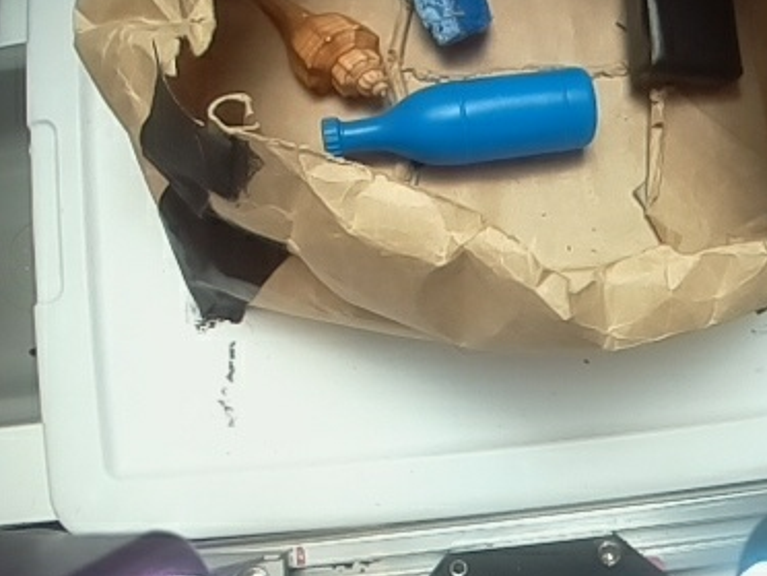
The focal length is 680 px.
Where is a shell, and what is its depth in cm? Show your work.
Position in the image: (328, 46)
Opposite edges: (306, 87), (331, 13)
Size in pixels = √((331 - 306)² + (87 - 13)²) = 78 px
True size ≈ 3.2 cm
Distance from the camera = focal length × true size / size in pixels = 680 × 3.2 / 78 = 27.9 cm
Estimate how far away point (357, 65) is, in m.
0.279
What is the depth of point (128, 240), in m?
0.301
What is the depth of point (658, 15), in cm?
27.4
